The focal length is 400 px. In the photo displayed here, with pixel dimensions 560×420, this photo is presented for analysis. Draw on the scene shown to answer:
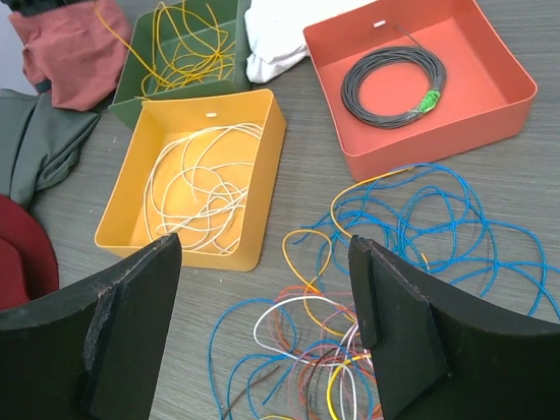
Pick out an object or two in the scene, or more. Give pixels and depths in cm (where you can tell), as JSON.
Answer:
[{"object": "black coil", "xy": [390, 78], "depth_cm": 48.1}, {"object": "orange tray", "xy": [434, 152], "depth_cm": 39.9}, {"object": "grey cloth", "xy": [16, 141], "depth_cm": 56.9}, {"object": "yellow tray", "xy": [268, 176], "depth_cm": 44.6}, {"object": "white cable", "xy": [220, 195]}]

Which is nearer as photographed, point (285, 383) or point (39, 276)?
point (285, 383)

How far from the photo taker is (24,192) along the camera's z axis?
559 millimetres

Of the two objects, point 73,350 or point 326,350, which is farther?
point 326,350

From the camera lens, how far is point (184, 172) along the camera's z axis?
0.515 meters

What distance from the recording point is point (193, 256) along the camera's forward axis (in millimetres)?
408

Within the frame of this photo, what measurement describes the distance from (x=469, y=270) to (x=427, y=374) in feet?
1.031

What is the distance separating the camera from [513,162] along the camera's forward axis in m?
0.392

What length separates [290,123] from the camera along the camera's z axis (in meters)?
0.501

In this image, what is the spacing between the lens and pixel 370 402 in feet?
1.096

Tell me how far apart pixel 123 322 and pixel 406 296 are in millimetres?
68

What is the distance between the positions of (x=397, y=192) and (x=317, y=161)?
101 millimetres

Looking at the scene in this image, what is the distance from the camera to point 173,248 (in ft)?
0.460

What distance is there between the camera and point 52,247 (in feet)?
1.763

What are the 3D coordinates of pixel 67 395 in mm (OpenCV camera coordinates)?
(-38, 33, 70)

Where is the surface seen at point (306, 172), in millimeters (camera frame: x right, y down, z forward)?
(31, -44, 462)

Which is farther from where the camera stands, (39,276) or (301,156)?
(39,276)

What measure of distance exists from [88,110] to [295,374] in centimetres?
51.9
